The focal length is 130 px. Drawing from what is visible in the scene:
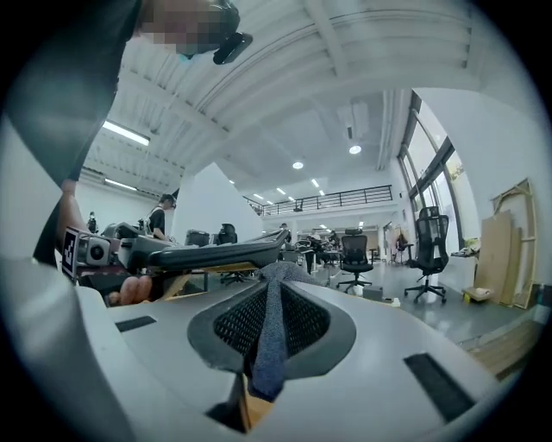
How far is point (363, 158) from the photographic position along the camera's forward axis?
544.1cm

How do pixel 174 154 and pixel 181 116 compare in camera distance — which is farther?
pixel 174 154

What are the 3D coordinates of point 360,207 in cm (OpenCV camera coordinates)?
(409.0, -45.9, 551.6)

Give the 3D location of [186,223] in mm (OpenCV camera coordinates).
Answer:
(-2264, 153, 3012)

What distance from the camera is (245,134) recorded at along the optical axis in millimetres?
1866

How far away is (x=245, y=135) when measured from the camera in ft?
6.237

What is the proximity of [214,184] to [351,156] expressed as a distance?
626.5 cm

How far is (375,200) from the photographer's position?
17.539ft

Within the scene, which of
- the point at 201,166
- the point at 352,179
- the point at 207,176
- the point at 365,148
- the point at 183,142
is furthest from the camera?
the point at 352,179

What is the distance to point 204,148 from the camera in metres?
2.422

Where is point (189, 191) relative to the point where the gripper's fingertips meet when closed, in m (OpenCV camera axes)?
(-2.262, -0.752, 2.995)

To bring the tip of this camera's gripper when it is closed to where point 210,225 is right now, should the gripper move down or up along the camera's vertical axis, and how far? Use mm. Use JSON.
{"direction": "down", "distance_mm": 205}

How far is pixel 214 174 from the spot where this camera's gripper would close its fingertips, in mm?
4627

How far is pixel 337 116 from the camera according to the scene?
147.72 inches

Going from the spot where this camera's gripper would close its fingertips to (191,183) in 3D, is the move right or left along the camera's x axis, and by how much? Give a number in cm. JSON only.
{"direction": "left", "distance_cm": 224.0}

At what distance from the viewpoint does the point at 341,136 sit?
455.1 centimetres

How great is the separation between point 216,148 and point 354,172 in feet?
21.904

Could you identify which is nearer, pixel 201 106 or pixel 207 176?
pixel 201 106

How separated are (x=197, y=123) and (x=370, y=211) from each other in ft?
22.574

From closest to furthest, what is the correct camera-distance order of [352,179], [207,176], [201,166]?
1. [201,166]
2. [207,176]
3. [352,179]

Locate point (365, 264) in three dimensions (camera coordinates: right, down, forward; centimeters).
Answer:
(166.2, 86.2, 201.0)

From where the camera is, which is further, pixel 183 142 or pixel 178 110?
pixel 183 142

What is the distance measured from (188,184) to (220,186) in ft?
4.230

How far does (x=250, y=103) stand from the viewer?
5.029 ft

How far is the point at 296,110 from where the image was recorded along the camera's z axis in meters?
1.411

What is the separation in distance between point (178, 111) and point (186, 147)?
1092 millimetres

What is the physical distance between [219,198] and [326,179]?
5.692 m
